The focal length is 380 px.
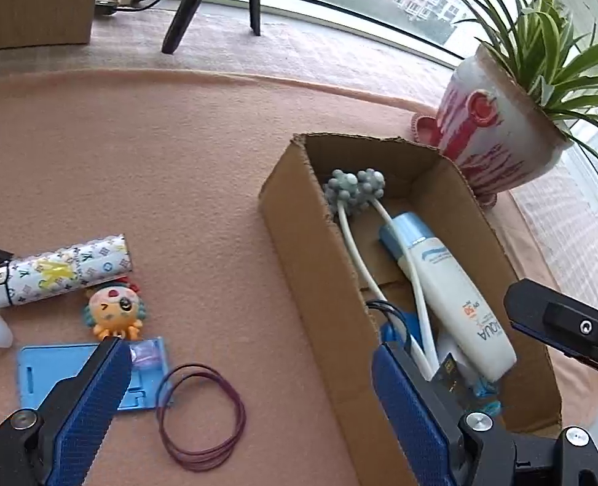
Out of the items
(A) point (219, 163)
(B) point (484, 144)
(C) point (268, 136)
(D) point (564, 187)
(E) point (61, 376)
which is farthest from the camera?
(D) point (564, 187)

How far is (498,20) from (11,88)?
441 millimetres

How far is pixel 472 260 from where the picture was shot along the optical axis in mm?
300

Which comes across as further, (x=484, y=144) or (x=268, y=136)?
(x=484, y=144)

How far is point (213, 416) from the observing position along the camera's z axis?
0.178 m

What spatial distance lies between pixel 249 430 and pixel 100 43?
1.143 ft

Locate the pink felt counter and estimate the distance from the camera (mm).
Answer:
[140, 164], 235 mm

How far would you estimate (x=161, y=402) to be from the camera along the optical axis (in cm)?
16.7

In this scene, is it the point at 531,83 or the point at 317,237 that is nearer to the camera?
the point at 317,237

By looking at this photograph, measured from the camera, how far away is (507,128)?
1.049ft

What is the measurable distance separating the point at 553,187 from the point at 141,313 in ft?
2.789

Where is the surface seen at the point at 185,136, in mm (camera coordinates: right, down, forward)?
(-84, -81, 268)

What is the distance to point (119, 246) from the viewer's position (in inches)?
6.77

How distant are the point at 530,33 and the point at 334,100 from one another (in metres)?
0.238

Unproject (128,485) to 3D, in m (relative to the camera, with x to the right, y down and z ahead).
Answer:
(-0.077, 0.116, 0.139)

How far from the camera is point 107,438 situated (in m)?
0.147

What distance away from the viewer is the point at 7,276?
0.143m

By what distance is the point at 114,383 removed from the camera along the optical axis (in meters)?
0.091
